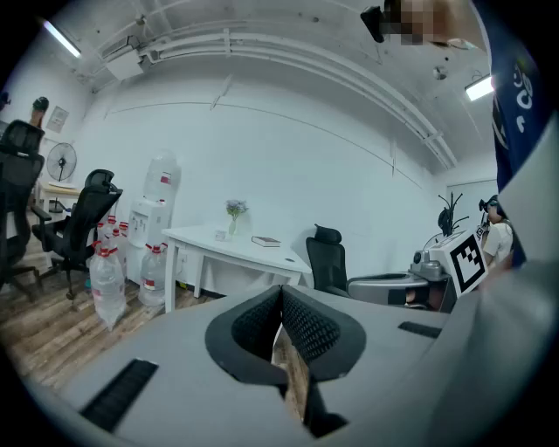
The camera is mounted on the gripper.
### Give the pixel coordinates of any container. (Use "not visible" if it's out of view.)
x=220, y=235

